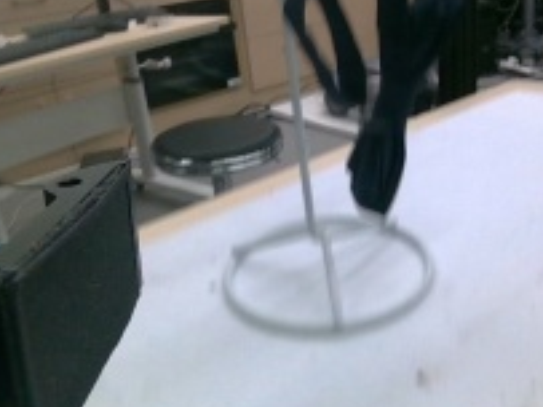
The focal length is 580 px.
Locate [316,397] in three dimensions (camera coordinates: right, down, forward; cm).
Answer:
(2.3, 9.4, 28.9)

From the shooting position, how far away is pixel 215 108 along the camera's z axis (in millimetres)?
3052

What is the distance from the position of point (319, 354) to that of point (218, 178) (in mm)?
1124

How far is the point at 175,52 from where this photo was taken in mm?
2829

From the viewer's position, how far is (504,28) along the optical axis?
3.621 metres

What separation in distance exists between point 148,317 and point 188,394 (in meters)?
0.079

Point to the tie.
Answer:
[394,97]

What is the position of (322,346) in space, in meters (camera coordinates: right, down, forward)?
(0.028, 0.078, 0.322)

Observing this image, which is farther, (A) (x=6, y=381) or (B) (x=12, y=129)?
(B) (x=12, y=129)

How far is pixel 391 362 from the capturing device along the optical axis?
303 mm

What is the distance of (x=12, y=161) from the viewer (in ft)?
6.071

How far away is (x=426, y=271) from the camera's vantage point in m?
0.371

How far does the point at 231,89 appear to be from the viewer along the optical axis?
10.099ft

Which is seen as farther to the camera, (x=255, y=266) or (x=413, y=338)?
(x=255, y=266)

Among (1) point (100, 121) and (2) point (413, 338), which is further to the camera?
(1) point (100, 121)

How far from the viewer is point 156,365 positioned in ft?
1.072

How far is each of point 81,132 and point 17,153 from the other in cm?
22.6

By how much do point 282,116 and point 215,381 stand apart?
2720 millimetres
